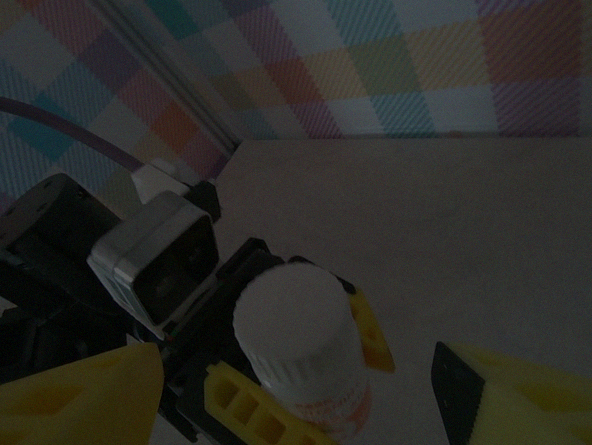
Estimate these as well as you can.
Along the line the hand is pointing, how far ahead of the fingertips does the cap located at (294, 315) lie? 1.1in
